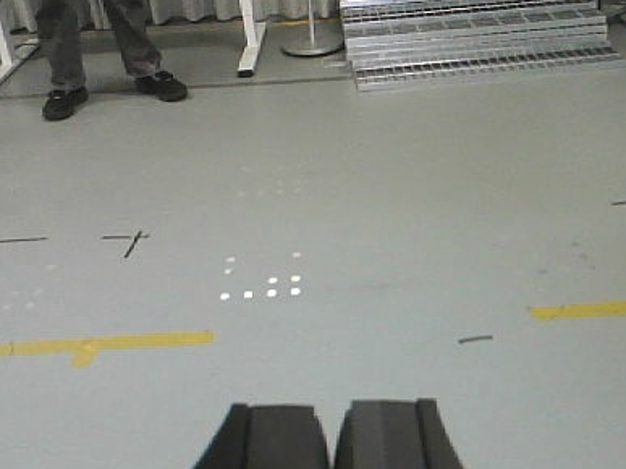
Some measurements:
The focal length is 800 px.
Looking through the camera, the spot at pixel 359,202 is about 7 feet away.
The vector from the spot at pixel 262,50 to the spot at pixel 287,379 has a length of 7 feet.
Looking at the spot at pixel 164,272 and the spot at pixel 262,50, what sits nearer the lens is the spot at pixel 164,272.
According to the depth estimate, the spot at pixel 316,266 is 6 feet from the camera.
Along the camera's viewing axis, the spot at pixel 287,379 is 5 feet out.
